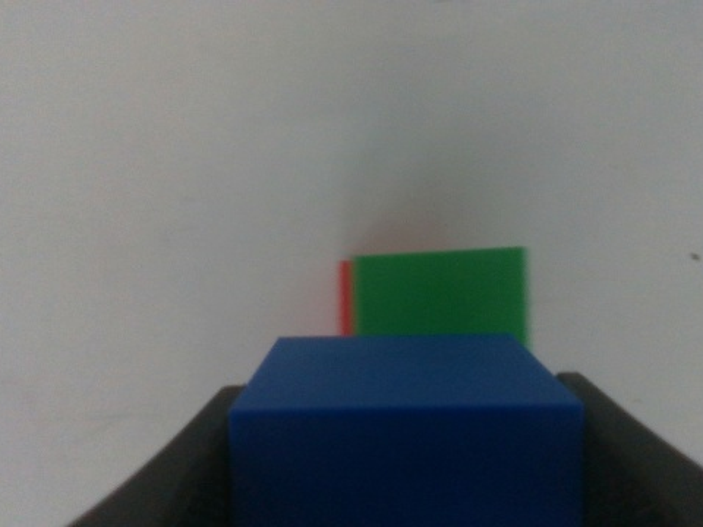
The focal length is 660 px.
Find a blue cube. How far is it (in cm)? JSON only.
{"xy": [399, 431], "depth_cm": 10.2}
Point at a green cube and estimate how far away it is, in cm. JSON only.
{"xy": [451, 292], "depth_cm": 18.8}
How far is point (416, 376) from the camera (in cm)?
12.2
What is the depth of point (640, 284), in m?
0.293
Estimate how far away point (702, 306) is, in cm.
29.4
